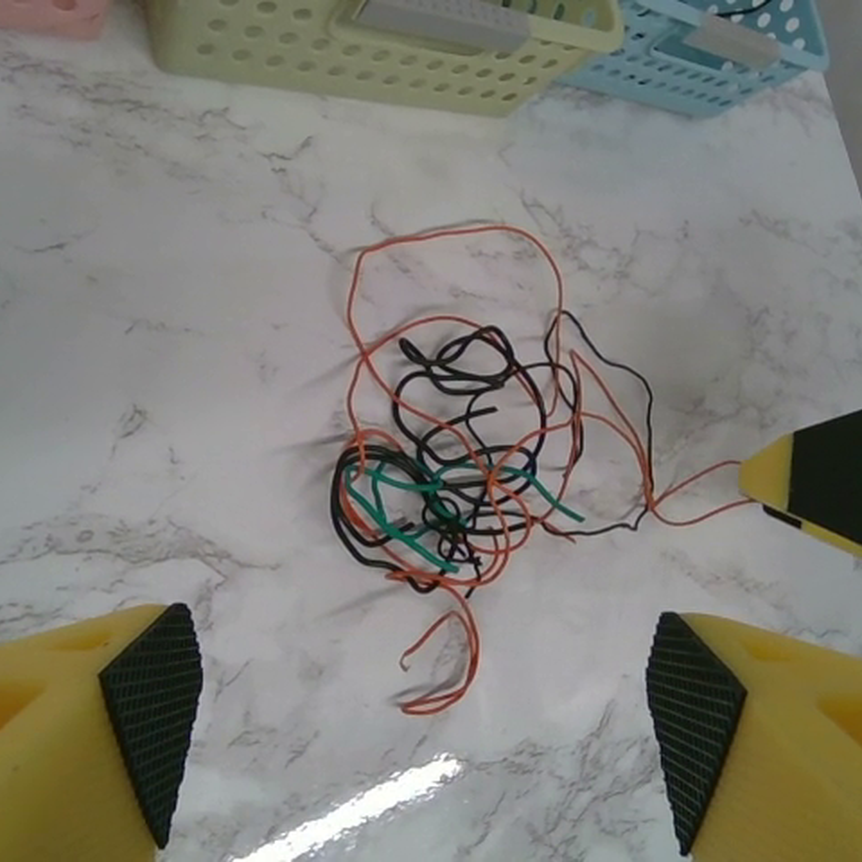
**Question:** Suppose I mirror this picture across its vertical axis. Would the blue basket near 663,72 then appear on the right or left?
**Answer:** left

**Question:** A hand reaching in from which edge of the photo is more likely to knock the blue basket near 663,72, right or left?
**Answer:** right

